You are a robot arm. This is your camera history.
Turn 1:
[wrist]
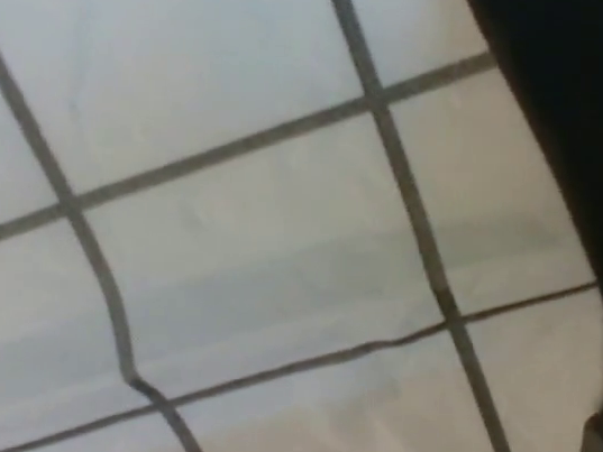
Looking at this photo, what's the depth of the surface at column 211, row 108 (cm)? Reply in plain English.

Somewhere near 14cm.

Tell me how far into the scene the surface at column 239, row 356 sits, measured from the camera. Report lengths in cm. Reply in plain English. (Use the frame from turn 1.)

Depth: 16cm.

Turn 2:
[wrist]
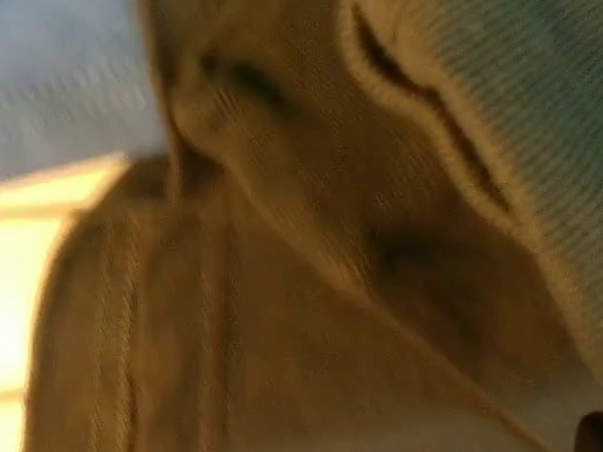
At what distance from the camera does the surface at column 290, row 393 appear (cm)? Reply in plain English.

Roughly 22cm from the viewpoint.

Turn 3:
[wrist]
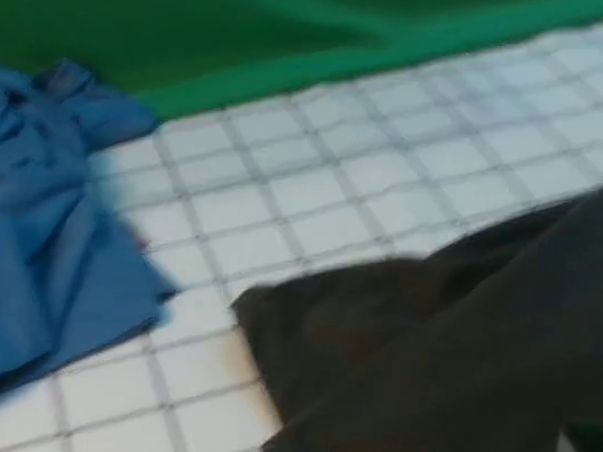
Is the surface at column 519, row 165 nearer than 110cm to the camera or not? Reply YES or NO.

YES

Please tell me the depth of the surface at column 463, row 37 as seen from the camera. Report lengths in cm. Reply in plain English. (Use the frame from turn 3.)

74cm.

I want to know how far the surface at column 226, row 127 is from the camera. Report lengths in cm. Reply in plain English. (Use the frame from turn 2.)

Looks like 20cm.

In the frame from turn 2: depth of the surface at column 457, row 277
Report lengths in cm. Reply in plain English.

Roughly 22cm.

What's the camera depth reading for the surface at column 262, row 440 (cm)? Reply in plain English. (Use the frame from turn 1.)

Estimated at 16cm.

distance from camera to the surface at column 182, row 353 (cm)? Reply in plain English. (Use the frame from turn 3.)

Approximately 50cm.

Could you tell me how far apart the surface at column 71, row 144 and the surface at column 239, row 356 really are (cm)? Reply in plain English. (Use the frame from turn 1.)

They're about 4cm apart.

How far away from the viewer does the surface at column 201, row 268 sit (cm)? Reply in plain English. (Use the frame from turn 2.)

That's 21cm.

